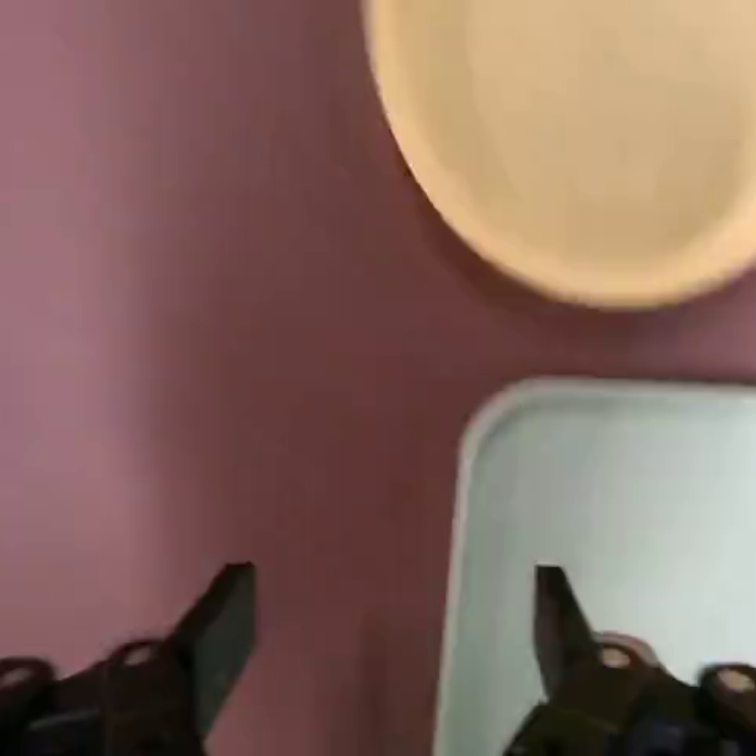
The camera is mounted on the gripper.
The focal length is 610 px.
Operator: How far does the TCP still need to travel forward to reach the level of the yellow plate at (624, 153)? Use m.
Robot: 0.100m
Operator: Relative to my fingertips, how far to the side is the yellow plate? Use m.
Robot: right: 0.083m
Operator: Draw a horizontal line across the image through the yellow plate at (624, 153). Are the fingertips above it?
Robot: no
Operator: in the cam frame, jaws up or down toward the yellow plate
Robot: up
